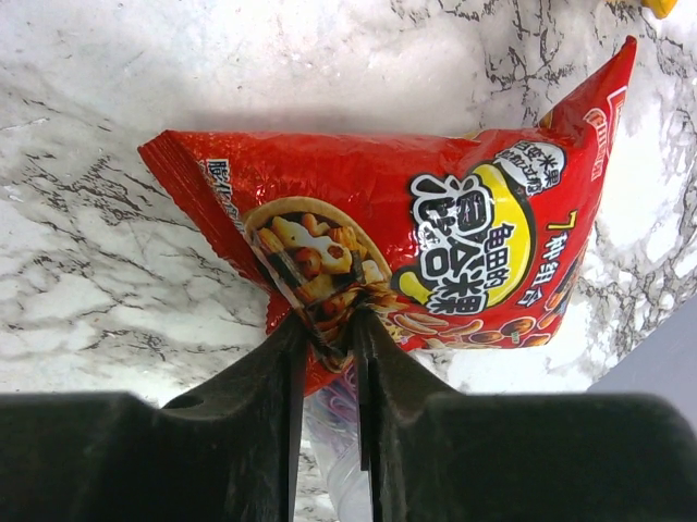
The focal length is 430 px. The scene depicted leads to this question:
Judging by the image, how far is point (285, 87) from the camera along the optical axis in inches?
4.80

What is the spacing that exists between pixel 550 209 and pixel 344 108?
0.067m

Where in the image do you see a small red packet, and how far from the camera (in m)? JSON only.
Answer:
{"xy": [436, 240], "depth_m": 0.114}

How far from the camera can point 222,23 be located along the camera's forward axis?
108 mm

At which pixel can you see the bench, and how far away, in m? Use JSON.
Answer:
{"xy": [110, 88], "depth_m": 0.107}

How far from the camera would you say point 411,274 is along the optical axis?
11.8cm

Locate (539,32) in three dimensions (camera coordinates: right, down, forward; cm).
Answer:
(6.3, -7.7, 14.2)

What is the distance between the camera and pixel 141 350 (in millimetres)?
152

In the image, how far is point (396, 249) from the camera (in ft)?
0.370

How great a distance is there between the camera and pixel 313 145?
108 mm

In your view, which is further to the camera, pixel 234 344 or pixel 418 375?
pixel 234 344

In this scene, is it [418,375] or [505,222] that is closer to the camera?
[418,375]

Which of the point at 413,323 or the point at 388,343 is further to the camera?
the point at 413,323

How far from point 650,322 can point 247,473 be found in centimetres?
31.9

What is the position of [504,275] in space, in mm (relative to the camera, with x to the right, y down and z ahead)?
(45, 4, 125)

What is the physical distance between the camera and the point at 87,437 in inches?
1.26

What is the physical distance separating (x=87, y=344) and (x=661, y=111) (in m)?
0.245

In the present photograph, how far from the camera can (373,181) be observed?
107 mm

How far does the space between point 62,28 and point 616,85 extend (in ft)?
0.459
